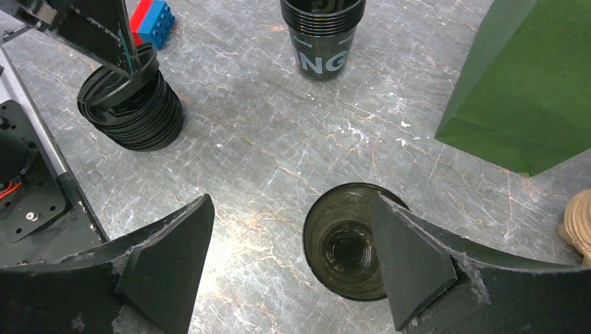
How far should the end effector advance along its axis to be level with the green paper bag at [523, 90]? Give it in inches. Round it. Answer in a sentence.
The gripper's remaining advance to be level with the green paper bag at [523, 90] is 5in.
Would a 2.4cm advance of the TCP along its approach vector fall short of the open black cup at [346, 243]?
yes
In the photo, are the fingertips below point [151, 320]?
No.
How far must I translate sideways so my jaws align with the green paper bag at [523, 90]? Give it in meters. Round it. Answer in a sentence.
The lateral offset of the green paper bag at [523, 90] from the gripper fingertips is 0.19m right.
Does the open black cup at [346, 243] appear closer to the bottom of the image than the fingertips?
Yes.
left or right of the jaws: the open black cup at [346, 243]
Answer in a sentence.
Aligning the TCP with the open black cup at [346, 243] requires a shift to the right.
